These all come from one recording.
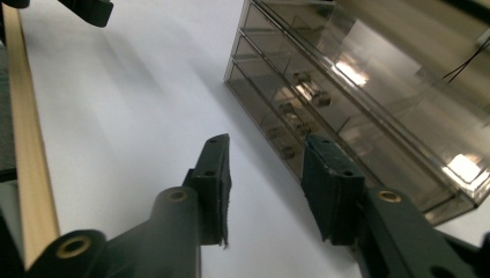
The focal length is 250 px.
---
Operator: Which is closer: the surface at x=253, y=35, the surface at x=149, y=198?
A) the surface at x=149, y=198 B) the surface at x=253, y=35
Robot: A
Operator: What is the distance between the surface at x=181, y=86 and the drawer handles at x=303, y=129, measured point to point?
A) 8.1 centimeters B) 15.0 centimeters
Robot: B
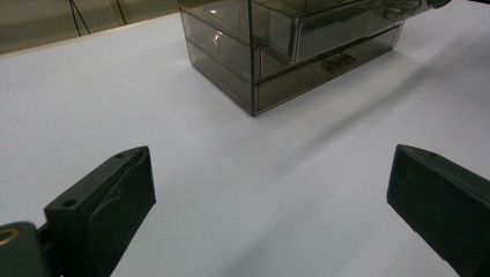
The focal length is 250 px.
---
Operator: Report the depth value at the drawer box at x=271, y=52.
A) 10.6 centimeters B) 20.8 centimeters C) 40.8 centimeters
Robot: B
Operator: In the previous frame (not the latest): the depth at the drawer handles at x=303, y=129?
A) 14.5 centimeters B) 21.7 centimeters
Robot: B
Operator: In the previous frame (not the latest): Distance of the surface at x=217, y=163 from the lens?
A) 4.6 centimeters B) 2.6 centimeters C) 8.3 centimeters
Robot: C
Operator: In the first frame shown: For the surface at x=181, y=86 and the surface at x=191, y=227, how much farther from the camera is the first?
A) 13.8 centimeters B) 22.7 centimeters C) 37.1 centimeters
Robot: B
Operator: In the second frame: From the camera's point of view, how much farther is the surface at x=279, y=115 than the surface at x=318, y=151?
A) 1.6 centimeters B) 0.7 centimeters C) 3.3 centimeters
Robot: C
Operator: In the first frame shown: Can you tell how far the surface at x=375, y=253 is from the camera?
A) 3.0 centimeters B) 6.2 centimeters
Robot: B
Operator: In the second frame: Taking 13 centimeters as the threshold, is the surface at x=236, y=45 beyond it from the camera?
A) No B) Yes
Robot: B
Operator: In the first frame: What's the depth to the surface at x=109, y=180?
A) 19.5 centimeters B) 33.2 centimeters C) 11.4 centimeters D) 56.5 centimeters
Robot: A
